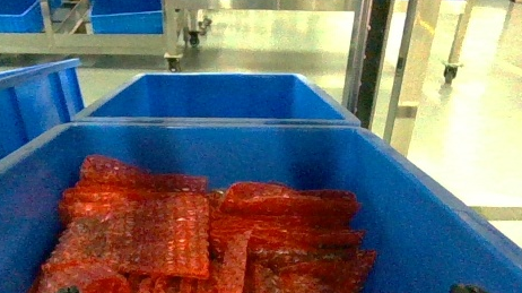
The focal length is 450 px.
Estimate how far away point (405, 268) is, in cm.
35.6
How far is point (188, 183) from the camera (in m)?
0.494
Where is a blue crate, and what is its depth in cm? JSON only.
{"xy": [252, 97], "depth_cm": 98.8}
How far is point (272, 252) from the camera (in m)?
0.419
